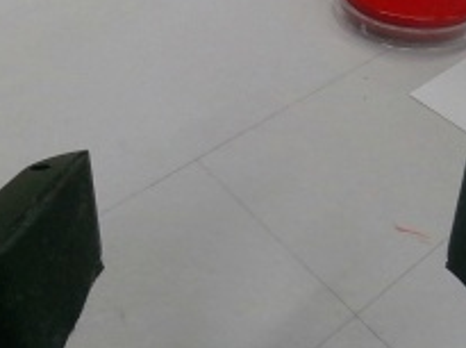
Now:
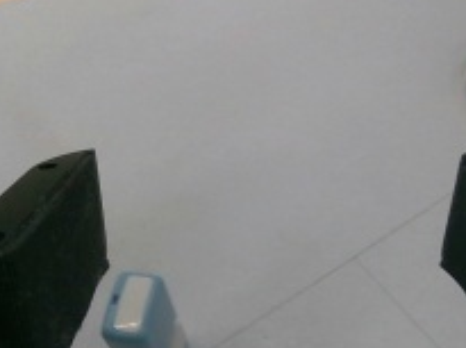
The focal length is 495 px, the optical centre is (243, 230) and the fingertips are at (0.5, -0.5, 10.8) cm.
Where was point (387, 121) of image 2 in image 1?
[246, 38]
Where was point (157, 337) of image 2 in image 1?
out of view
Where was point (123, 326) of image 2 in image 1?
out of view
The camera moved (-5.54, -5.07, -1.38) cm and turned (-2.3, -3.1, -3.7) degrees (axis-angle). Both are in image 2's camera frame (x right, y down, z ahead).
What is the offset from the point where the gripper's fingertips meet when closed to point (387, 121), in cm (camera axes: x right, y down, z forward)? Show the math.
Same point in image 1: (246, 38)
Lens distortion: small
With the camera's turn undone = (246, 38) rotated by (2.3, 3.1, 3.7) degrees = (286, 16)
Shift in y = 16 - 121 = -105 px
Pixels from centre = 16 - 230 = -214 px
Depth = (focal length * move down - pixels from centre * move ahead) / shift = (495 * (-5.07) - (-214) * (-1.38)) / (-105) = (-2509.65 - 295.32) / (-105) = -2804.97 / (-105) = 26.7 cm
Right of the camera = (x - centre x) * depth / focal length = (387 - 243) * 26.7 / 495 = 7.8 cm
Down from the camera = (y - centre y) * depth / focal length = (121 - 230) * 26.7 / 495 = -5.9 cm
From the fingertips = (right, down, depth) - fingertips = (7.8, -5.9, 26.7) - (0.5, -0.5, 10.8) = (7.3, -5.4, 15.9) cm
Is that point where the fingertips would close? no
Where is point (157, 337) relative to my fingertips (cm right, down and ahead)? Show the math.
Same point in image 1: out of view, so can't triangulate
Depth by eye ≈ 15.2 cm
Right of the camera = (x - centre x) * depth / focal length = (157 - 243) * 15.2 / 495 = -2.6 cm
Down from the camera = (y - centre y) * depth / focal length = (337 - 230) * 15.2 / 495 = 3.3 cm
From the fingertips = (right, down, depth) - fingertips = (-2.6, 3.3, 15.2) - (0.5, -0.5, 10.8) = (-3.1, 3.8, 4.4) cm
Is that point where the fingertips would close? no
